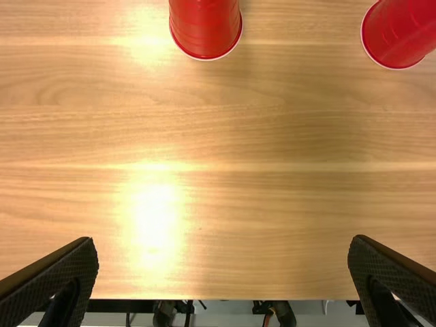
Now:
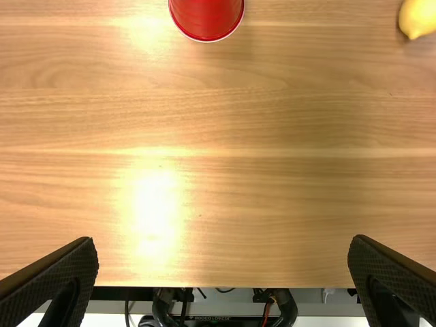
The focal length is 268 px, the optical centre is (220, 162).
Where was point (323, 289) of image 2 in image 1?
[323, 300]
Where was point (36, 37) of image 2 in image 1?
[41, 57]
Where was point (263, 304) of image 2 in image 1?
[263, 316]
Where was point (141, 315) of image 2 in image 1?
out of view
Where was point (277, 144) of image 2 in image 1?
[275, 159]
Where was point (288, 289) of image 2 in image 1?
[287, 301]
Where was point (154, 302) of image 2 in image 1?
[155, 315]
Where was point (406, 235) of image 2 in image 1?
[402, 247]
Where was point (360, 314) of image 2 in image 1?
[360, 323]
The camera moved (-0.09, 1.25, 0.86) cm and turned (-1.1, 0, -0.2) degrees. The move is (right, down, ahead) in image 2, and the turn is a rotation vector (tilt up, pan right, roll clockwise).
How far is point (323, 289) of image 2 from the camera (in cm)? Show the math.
Same point in image 1: (323, 300)
Lens distortion: small
Without the rotation = (323, 300) rotated by (1.1, 0, 0.2) degrees = (322, 294)
Shift in y = 294 − 289 = 5 px, too small to triangulate
Estimated depth ≈ 36.8 cm
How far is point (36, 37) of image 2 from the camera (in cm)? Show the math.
Same point in image 1: (41, 57)
Lens distortion: small
Without the rotation = (41, 57) rotated by (1.1, 0, 0.2) degrees = (40, 50)
Shift in y = 50 − 37 = 13 px
Pixels from centre = 50 − 162 = -112 px
Depth = (focal length × move down − pixels from centre × move ahead) ÷ shift = (268 × 1.25 − (-112) × 0.86) ÷ 13 = (335 − (-96.32)) ÷ 13 = 431.32 ÷ 13 = 33.2 cm
